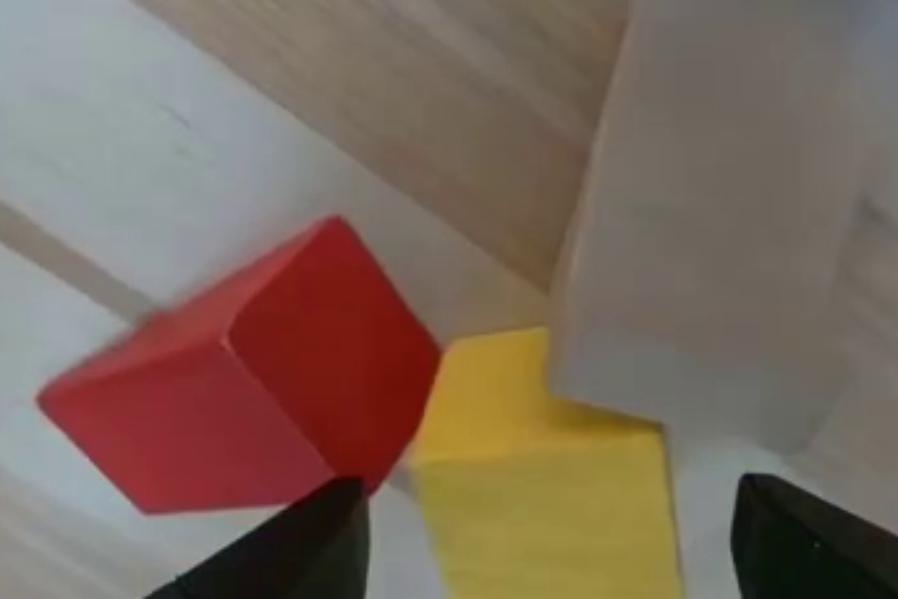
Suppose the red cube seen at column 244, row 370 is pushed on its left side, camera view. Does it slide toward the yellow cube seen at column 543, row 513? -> yes
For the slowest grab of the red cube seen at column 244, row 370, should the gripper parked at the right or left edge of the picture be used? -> right
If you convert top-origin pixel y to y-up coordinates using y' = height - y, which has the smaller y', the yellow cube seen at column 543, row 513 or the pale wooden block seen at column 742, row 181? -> the yellow cube
